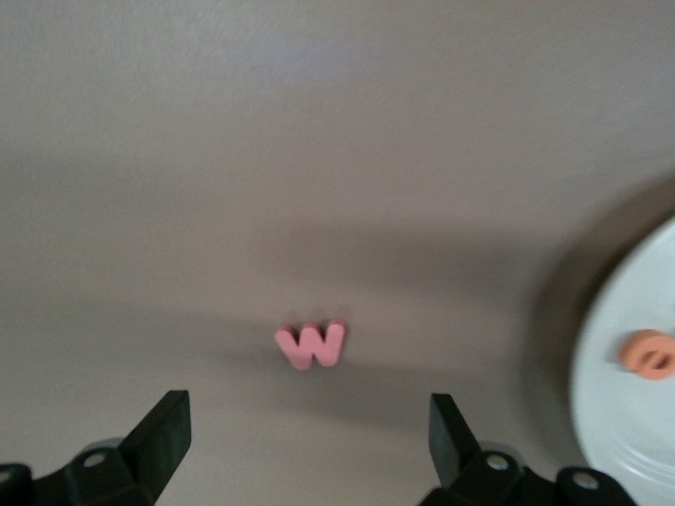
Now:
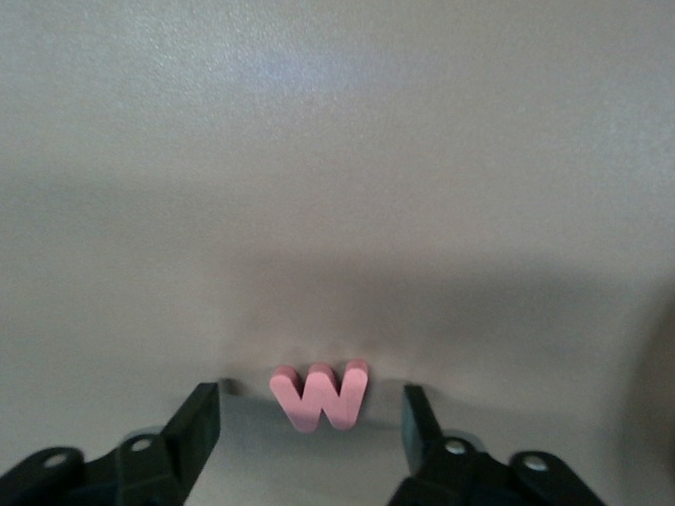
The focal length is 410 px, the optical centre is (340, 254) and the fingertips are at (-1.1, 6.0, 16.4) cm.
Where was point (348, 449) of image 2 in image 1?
[332, 378]
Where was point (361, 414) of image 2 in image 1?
[341, 355]
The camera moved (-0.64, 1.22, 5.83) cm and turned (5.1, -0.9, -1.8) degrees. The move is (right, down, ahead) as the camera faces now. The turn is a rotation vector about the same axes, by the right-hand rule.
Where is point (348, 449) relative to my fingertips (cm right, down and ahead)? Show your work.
Same point in image 1: (332, 378)
Lens distortion: small
Corrected for the turn = (332, 378) rotated by (-5.1, 0.9, 1.8) degrees = (334, 419)
Parallax in y = 419 - 449 = -30 px
Pixels from centre = 419 - 254 = 165 px
Depth = (focal length × move down - pixels from centre × move ahead) / parallax = (410 × 1.22 - 165 × 5.83) / (-30) = (500.2 - 961.95) / (-30) = -461.75 / (-30) = 15.4 cm
Right of the camera = (x - centre x) × depth / focal length = (348 - 340) × 15.4 / 410 = 0.3 cm
Down from the camera = (y - centre y) × depth / focal length = (449 - 254) × 15.4 / 410 = 7.3 cm
From the fingertips = (right, down, depth) - fingertips = (0.3, 7.3, 15.4) - (-1.1, 6.0, 16.4) = (1.4, 1.3, -1.0) cm
Between the fingers? maybe
